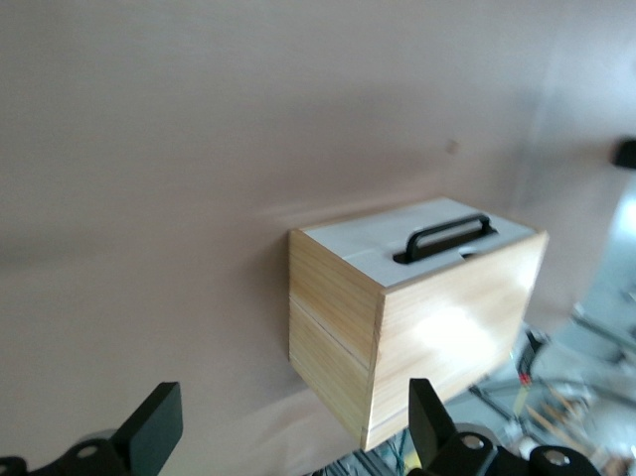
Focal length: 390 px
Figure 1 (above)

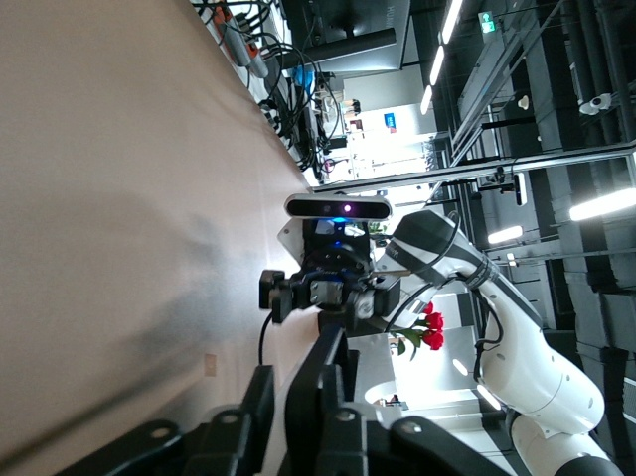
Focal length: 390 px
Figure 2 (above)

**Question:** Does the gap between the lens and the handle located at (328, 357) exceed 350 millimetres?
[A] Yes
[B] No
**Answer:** B

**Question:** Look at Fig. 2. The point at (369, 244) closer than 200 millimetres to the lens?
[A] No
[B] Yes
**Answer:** A

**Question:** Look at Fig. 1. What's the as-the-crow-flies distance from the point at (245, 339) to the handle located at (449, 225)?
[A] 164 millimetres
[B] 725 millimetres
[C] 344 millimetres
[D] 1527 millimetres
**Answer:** C

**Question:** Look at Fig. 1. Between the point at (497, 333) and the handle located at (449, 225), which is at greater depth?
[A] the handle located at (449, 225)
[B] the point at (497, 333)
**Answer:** B

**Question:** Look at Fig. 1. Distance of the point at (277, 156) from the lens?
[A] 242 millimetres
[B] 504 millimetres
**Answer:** B

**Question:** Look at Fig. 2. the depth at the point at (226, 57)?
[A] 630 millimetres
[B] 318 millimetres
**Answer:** A

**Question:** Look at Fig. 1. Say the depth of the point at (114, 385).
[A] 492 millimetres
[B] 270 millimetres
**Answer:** A

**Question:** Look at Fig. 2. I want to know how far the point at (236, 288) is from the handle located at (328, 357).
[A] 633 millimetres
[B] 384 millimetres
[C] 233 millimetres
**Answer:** B

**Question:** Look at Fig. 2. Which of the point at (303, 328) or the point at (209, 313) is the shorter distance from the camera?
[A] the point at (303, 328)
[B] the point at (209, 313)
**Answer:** B

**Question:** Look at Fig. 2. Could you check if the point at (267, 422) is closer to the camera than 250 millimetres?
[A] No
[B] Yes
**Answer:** B

